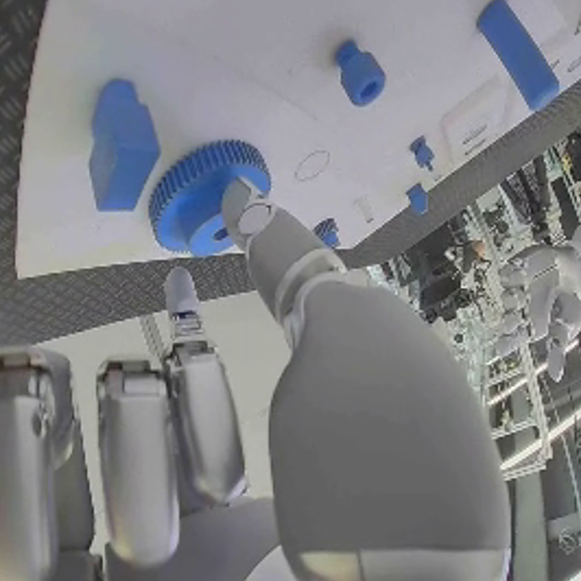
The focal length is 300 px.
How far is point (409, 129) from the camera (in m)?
0.17
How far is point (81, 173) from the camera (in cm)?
9.3
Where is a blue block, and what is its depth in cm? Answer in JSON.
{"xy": [125, 149], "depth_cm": 6.4}
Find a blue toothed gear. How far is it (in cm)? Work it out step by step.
Pixel: (188, 199)
Edge pixels: (169, 247), (244, 143)
Span in pixels = √((244 - 169)² + (247 - 143)²) = 128 px
True span ≈ 5.4 cm
Depth = focal length × true span / span in pixels = 300 × 5.4 / 128 = 12.7 cm
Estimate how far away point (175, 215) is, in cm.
12.5
